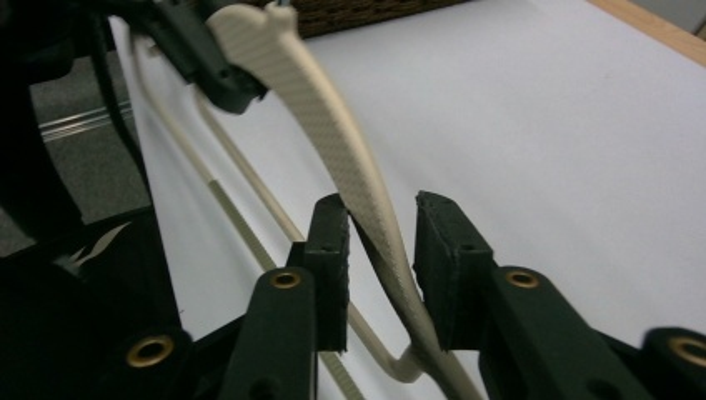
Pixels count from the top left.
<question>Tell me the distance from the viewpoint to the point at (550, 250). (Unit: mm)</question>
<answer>Estimated at 227 millimetres.</answer>
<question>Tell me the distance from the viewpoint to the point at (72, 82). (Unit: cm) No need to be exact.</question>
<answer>It's about 130 centimetres away.</answer>
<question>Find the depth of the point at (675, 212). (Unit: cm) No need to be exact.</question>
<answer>The depth is 25 centimetres.</answer>
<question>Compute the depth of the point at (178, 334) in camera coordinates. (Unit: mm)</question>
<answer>Estimated at 62 millimetres.</answer>
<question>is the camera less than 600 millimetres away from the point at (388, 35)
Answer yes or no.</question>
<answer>yes</answer>
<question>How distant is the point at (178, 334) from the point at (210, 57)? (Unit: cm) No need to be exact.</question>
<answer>Around 10 centimetres, point to point.</answer>
